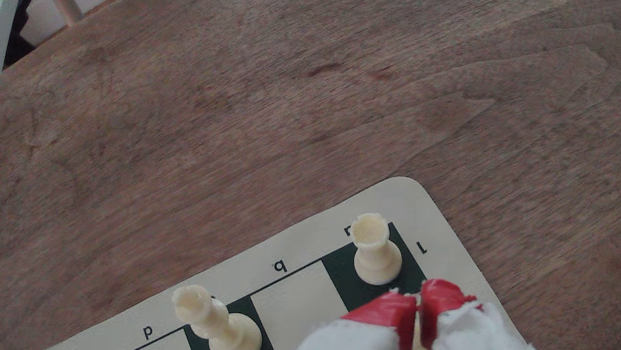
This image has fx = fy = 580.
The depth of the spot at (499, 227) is 0.26 m.
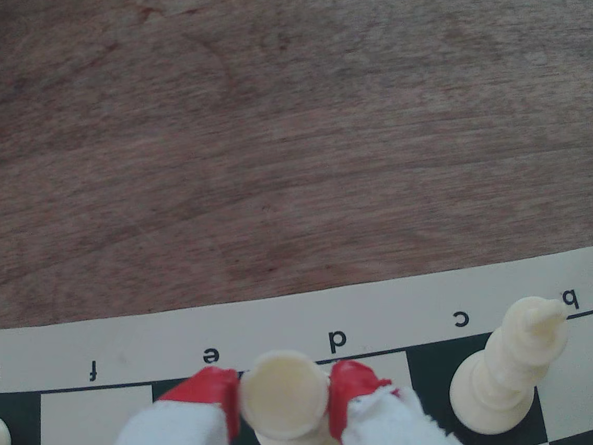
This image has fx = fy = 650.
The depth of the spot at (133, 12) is 0.28 m.
